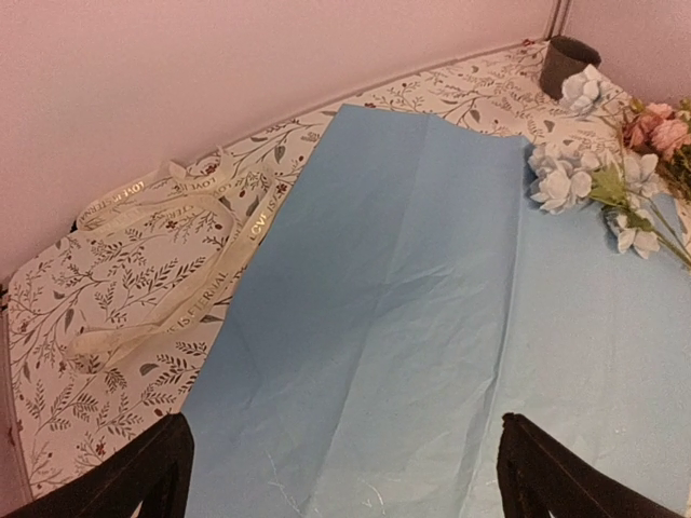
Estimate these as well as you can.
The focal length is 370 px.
Which sits further from the lens, point 129,308 or point 441,134?
=> point 441,134
Point 579,447 is it farther from camera than point 251,194?
=> No
Point 456,386 closer than 5 inches to the lens?
=> No
Of point 617,314 and point 126,166, which has the smaller depth?
=> point 617,314
Q: distance between point 126,166 and point 251,194 (inches)? Digits only.
=> 7.4
